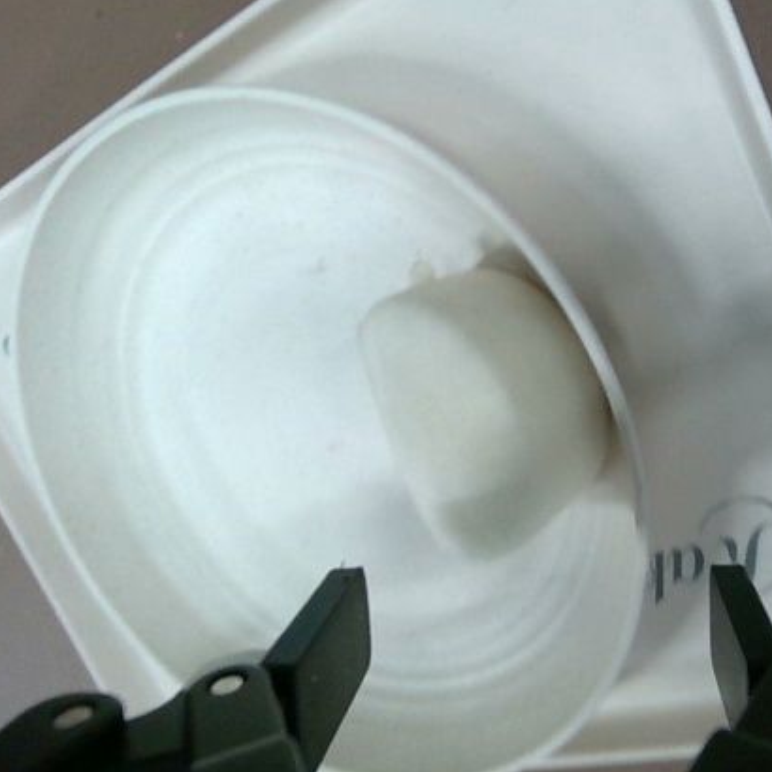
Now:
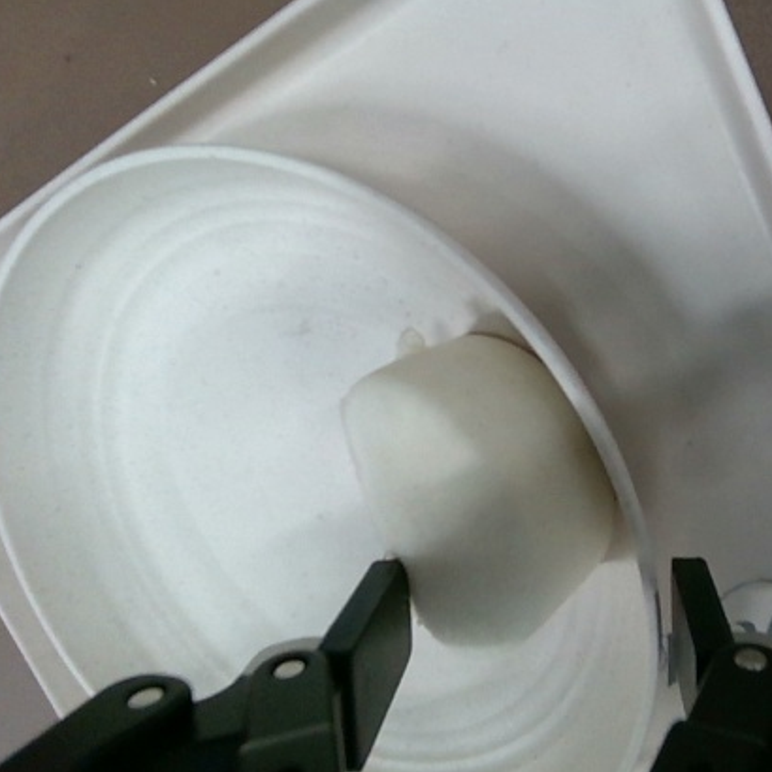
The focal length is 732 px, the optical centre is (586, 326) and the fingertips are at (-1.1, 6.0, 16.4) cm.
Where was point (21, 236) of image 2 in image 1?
[57, 176]
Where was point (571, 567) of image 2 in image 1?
[569, 480]
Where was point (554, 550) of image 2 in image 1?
[554, 467]
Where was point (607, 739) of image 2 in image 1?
[599, 649]
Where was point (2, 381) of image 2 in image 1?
[34, 319]
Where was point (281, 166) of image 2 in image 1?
[306, 105]
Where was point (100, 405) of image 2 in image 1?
[124, 345]
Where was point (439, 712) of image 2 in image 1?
[441, 633]
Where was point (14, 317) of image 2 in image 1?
[46, 256]
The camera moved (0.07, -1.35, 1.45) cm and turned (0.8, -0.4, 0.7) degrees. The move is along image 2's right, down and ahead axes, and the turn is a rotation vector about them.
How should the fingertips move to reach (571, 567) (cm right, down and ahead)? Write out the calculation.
Same point in image 1: (569, 480)
Lens distortion: small
With the camera's turn undone = (569, 480) rotated by (-0.8, 0.4, -0.7) degrees = (576, 491)
Disparity in y = 491 - 567 = -76 px
Pixels from centre = 491 - 326 = 165 px
Depth = (focal length × move down - pixels from centre × move ahead) / disparity = (732 × (-1.35) - 165 × 1.45) / (-76) = (-988.2 - 239.25) / (-76) = -1227.45 / (-76) = 16.2 cm
Right of the camera = (x - centre x) × depth / focal length = (571 - 586) × 16.2 / 732 = -0.3 cm
Down from the camera = (y - centre y) × depth / focal length = (567 - 326) × 16.2 / 732 = 5.3 cm
From the fingertips = (right, down, depth) - fingertips = (-0.3, 5.3, 16.2) - (-1.1, 6.0, 16.4) = (0.8, -0.7, -0.2) cm
If I closed now, would that point be between the fingertips? yes
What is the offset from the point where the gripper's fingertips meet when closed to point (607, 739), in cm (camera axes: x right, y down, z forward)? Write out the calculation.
Same point in image 1: (599, 649)
Lens distortion: small
With the camera's turn undone = (599, 649) rotated by (-0.8, 0.4, -0.7) degrees = (608, 661)
Disparity in y = 661 - 739 = -78 px
Pixels from centre = 661 - 326 = 335 px
Depth = (focal length × move down - pixels from centre × move ahead) / disparity = (732 × (-1.35) - 335 × 1.45) / (-78) = (-988.2 - 485.75) / (-78) = -1473.95 / (-78) = 18.9 cm
Right of the camera = (x - centre x) × depth / focal length = (607 - 586) × 18.9 / 732 = 0.5 cm
Down from the camera = (y - centre y) × depth / focal length = (739 - 326) × 18.9 / 732 = 10.7 cm
From the fingertips = (right, down, depth) - fingertips = (0.5, 10.7, 18.9) - (-1.1, 6.0, 16.4) = (1.6, 4.7, 2.5) cm
If I closed now, would that point be between the fingertips? no
